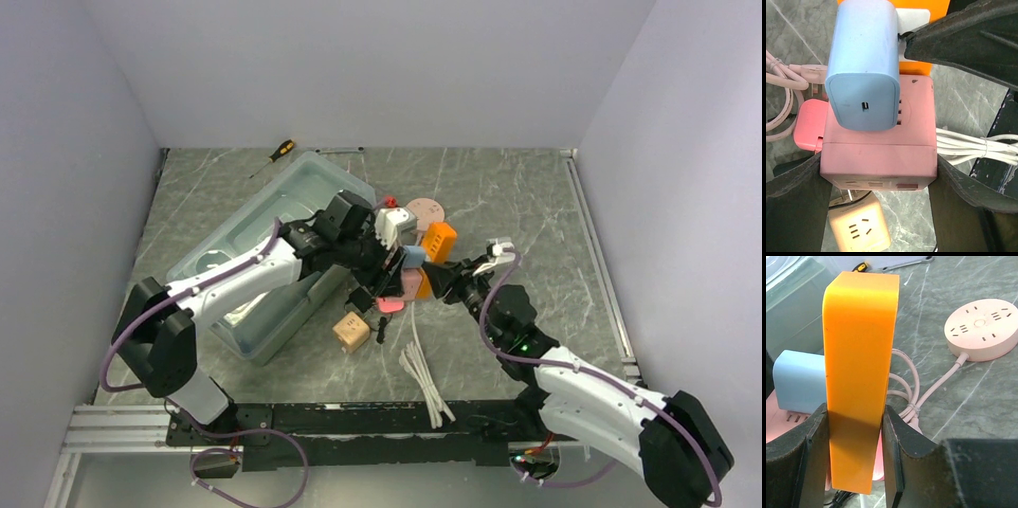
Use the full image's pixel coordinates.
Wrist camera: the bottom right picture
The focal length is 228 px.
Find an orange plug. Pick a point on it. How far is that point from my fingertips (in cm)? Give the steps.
Where the fingertips would meet: at (858, 409), depth ≈ 14.9 cm
Orange plug: at (859, 361), depth ≈ 10.7 cm
Forward = object depth - fingertip depth = 10.7 - 14.9 = -4.2 cm
Right of the fingertips ≈ 0.2 cm
Down from the fingertips ≈ -2.8 cm
Straight-line distance = √(forward² + right² + down²) = √((-4.2)² + 0.2² + (-2.8)²) = 5.1 cm
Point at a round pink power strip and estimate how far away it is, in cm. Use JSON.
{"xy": [983, 327], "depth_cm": 32.2}
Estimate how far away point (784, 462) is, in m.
0.072
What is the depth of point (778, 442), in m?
0.090
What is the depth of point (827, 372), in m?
0.112
